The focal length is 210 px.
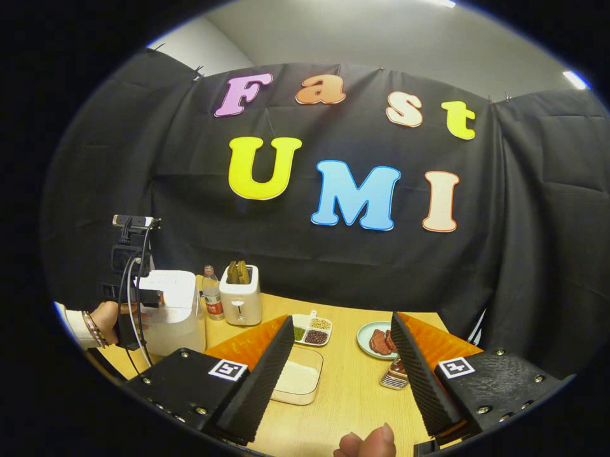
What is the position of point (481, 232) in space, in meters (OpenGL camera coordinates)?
(0.798, -0.017, -0.674)

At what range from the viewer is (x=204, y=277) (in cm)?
57.5

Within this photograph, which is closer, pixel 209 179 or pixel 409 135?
pixel 409 135

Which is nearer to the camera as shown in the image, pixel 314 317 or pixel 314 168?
pixel 314 317

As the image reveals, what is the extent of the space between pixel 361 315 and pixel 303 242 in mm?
406

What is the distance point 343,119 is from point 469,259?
0.92 m

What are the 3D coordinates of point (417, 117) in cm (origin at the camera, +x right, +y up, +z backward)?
(48.7, 59.2, -70.2)

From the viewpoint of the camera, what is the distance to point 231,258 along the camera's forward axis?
0.89 metres

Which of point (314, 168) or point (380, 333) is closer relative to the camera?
point (380, 333)

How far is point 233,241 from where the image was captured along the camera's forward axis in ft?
2.89

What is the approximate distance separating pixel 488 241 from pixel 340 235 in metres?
0.71

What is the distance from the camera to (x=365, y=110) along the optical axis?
73.8cm

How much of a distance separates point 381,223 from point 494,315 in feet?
2.31

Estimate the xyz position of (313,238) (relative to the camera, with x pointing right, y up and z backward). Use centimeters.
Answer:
(3.5, -4.6, -83.7)

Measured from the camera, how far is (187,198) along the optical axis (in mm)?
859

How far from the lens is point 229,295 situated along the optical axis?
0.55 meters

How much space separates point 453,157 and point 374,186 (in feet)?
1.39

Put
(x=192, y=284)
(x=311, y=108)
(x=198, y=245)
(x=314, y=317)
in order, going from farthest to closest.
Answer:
(x=198, y=245) → (x=311, y=108) → (x=314, y=317) → (x=192, y=284)

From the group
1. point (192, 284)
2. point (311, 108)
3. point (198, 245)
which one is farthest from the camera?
point (198, 245)

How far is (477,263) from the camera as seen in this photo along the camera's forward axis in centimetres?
68.3

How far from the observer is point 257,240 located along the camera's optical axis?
0.87m

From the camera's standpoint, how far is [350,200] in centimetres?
79.6

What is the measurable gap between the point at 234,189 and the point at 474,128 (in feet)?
3.97
